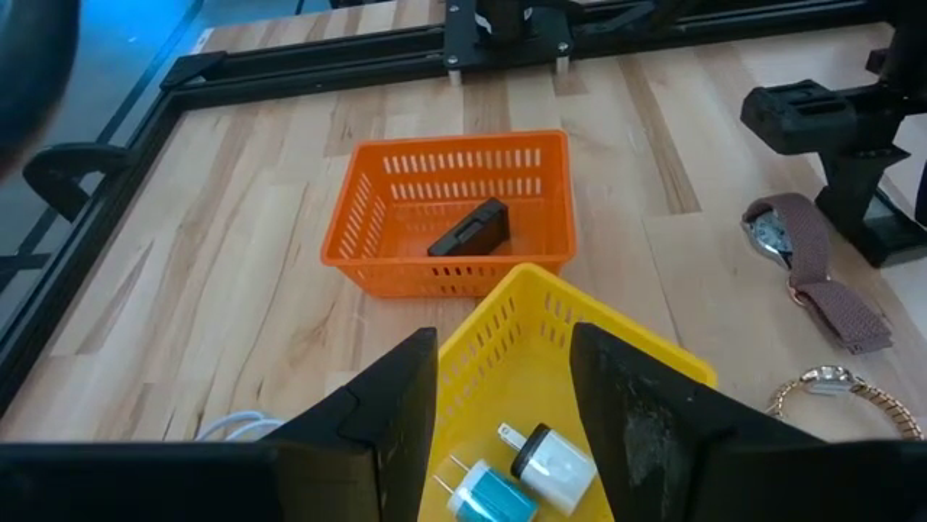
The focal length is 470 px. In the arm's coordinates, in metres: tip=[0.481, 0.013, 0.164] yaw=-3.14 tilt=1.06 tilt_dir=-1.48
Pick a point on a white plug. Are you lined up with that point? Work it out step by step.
White plug: pixel (548, 463)
Going straight down, the gripper lands at: (539, 501)
Offset right in the picture ≈ 0.006 m
Offset up in the picture ≈ 0.016 m
Picture right, in the arm's axes = (cos(yaw), sin(yaw)) = (cos(-3.14), sin(-3.14)) = (-1.000, -0.002)
Picture up, in the arm's axes = (-sin(yaw), cos(yaw)) = (0.002, -1.000)
Move = offset right * picture right + offset up * picture up = 0.006 * (-1.000, -0.002) + 0.016 * (0.002, -1.000) = (-0.006, -0.016) m
Target = tip + move = (0.481, 0.013) + (-0.006, -0.016) = (0.475, -0.003) m
Distance to move = sqrt((-0.006)^2 + (-0.016)^2) = 0.017 m
Lined up (within 0.02 m)? 0.017 < 0.02, so yes
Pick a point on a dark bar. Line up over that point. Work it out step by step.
Dark bar: pixel (471, 229)
Going straight down, the gripper lands at: (539, 501)
Offset right in the picture ≈ -0.029 m
Offset up in the picture ≈ 0.169 m
Picture right, in the arm's axes = (cos(yaw), sin(yaw)) = (cos(-3.14), sin(-3.14)) = (-1.000, -0.002)
Picture up, in the arm's axes = (-sin(yaw), cos(yaw)) = (0.002, -1.000)
Move = offset right * picture right + offset up * picture up = -0.029 * (-1.000, -0.002) + 0.169 * (0.002, -1.000) = (0.029, -0.169) m
Target = tip + move = (0.481, 0.013) + (0.029, -0.169) = (0.510, -0.156) m
Distance to move = sqrt(0.029^2 + (-0.169)^2) = 0.171 m
Lined up before the move (within 0.02 m)? 0.171 >= 0.02, so no
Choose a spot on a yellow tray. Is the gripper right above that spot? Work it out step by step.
Yellow tray: pixel (536, 326)
Going straight down, the gripper lands at: (539, 501)
Offset right in the picture ≈ 0.008 m
Offset up in the picture ≈ 0.100 m
Picture right, in the arm's axes = (cos(yaw), sin(yaw)) = (cos(-3.14), sin(-3.14)) = (-1.000, -0.002)
Picture up, in the arm's axes = (-sin(yaw), cos(yaw)) = (0.002, -1.000)
Move = offset right * picture right + offset up * picture up = 0.008 * (-1.000, -0.002) + 0.100 * (0.002, -1.000) = (-0.008, -0.100) m
Target = tip + move = (0.481, 0.013) + (-0.008, -0.100) = (0.473, -0.087) m
Distance to move = sqrt((-0.008)^2 + (-0.100)^2) = 0.100 m
Lined up (within 0.02 m)? 0.100 >= 0.02, so no
